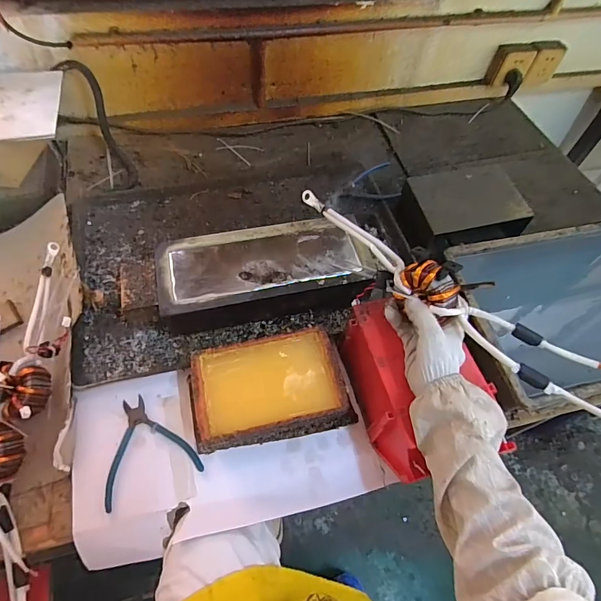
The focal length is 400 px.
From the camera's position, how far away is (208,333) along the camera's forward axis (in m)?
0.656

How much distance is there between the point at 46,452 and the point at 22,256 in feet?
1.150

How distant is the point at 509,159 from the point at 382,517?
1.082 m

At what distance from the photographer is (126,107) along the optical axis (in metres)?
0.901

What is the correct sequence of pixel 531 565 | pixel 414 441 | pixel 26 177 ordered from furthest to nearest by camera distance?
pixel 26 177, pixel 414 441, pixel 531 565

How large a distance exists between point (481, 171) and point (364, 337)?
1.587ft

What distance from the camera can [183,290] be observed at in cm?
60.7

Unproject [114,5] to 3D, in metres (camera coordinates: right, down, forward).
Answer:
(-0.353, -0.561, 0.761)

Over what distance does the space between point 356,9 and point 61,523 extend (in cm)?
105.5

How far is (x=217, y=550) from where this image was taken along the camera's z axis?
48.3 cm

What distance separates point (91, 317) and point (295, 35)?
2.320ft

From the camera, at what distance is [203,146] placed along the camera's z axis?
0.911 metres

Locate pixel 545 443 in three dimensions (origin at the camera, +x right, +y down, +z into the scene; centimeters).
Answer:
(86.1, 50.4, 141.1)

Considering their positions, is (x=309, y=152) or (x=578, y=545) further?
(x=578, y=545)

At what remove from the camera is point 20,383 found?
56.1 centimetres

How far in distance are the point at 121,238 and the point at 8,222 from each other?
21.6 centimetres

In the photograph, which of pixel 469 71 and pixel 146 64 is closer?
pixel 146 64

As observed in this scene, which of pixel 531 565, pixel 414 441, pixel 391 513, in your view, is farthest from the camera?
pixel 391 513

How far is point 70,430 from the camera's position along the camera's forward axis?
0.550 meters

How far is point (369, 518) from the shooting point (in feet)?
4.133

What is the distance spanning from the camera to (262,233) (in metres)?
0.672

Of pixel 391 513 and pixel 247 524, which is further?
pixel 391 513

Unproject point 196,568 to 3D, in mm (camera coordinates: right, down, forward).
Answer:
(-120, 310, 463)
